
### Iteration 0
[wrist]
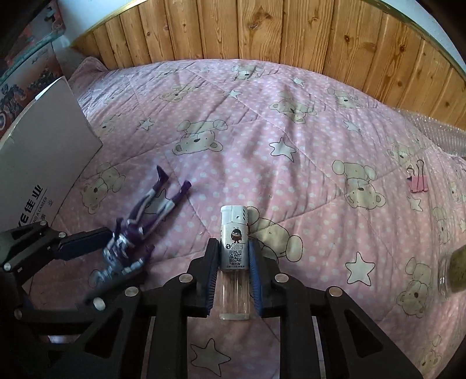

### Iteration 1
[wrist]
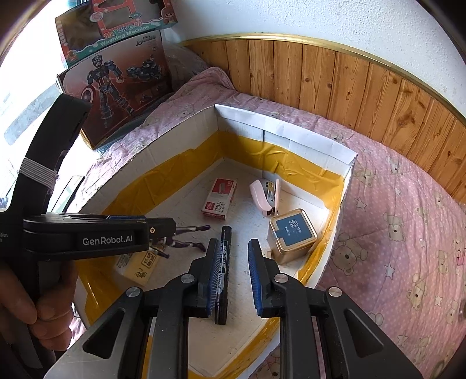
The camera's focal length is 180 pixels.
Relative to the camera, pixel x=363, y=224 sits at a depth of 23.5 centimetres.
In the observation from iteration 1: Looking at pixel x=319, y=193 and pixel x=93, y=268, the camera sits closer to pixel x=93, y=268.
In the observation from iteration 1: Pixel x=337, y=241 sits 22.8 centimetres from the camera.
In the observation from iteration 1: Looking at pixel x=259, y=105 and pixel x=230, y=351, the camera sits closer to pixel x=230, y=351.
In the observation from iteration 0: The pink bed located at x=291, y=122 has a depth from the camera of 18.9 centimetres.
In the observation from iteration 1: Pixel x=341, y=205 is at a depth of 13.2 centimetres.
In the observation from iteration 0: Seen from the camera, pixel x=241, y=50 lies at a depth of 28.9 centimetres.
